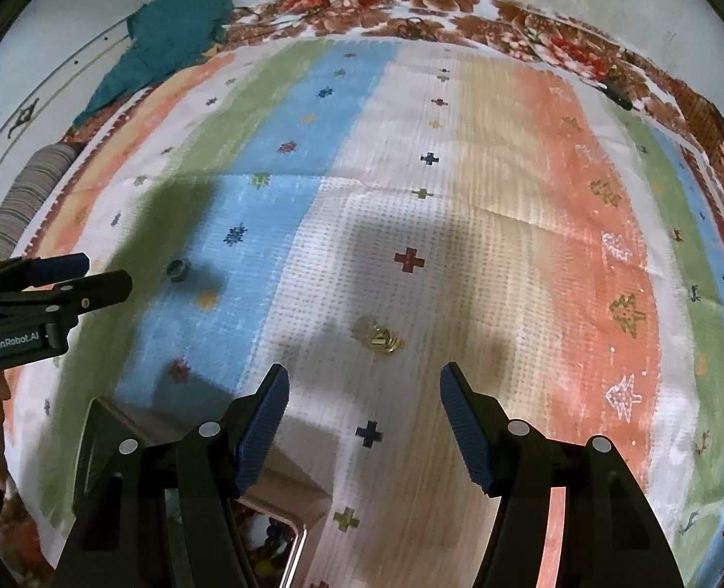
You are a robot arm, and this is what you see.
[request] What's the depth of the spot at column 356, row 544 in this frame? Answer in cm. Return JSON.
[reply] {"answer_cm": 12.9}
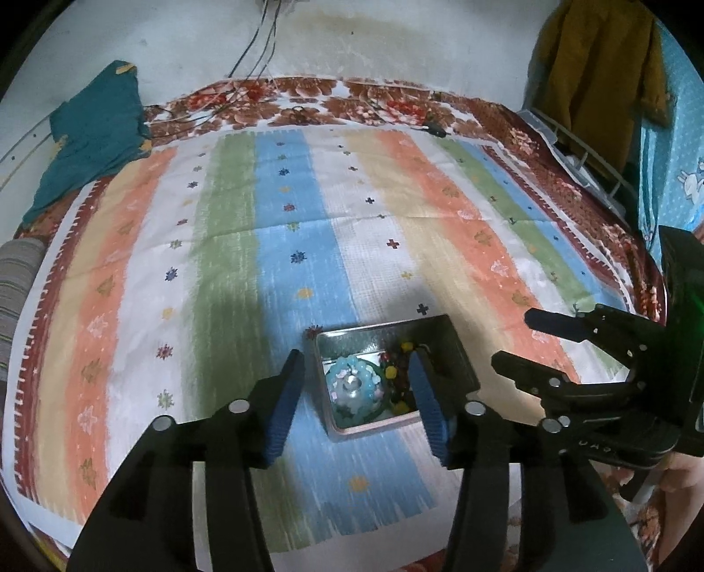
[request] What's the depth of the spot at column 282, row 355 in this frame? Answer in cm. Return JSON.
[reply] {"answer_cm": 28.2}
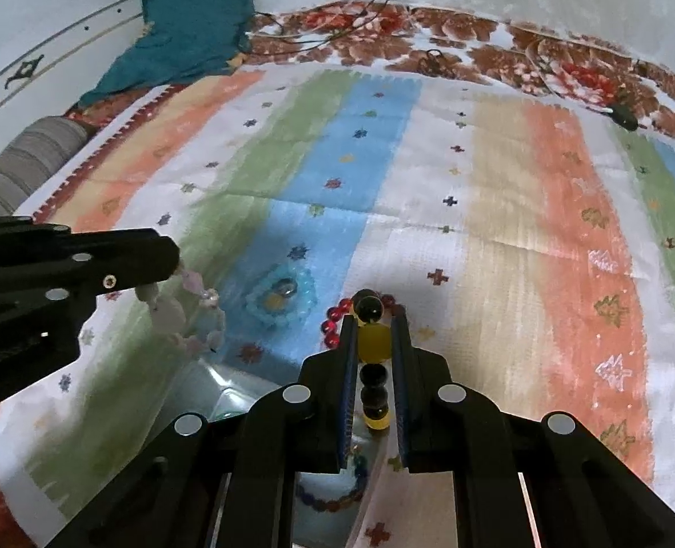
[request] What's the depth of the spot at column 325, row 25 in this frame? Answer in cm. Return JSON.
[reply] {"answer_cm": 76.2}
